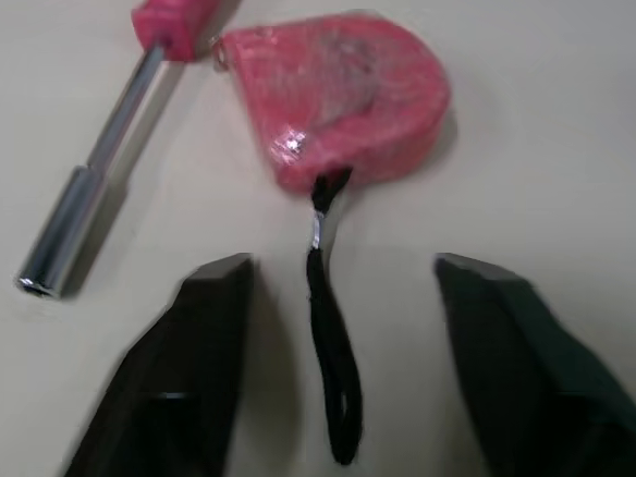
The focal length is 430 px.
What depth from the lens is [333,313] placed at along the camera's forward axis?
0.320ft

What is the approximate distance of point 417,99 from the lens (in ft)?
0.38

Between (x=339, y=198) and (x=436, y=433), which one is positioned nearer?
(x=436, y=433)

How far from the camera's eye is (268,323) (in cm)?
9.7

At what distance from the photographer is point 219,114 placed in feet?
0.43

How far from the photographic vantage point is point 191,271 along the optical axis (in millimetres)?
103

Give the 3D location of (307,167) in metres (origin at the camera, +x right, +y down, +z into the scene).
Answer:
(-0.003, -0.018, 0.107)

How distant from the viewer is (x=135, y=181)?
11.6 centimetres

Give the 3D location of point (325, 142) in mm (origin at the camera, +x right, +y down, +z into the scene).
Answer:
(2, -24, 107)

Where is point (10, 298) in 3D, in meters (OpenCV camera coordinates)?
(-0.072, 0.014, 0.097)

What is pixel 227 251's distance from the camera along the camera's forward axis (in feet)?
0.35

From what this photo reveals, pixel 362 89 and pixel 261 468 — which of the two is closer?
pixel 261 468

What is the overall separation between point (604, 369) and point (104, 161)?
12.3 centimetres

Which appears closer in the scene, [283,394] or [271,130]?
[283,394]

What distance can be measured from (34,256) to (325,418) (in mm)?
76

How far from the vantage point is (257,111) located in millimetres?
115

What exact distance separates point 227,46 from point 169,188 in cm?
4.8

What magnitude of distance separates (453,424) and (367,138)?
69mm

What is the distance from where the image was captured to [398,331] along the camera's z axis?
0.10m

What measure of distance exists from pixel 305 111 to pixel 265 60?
24 millimetres

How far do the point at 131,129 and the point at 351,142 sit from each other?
2.67 inches
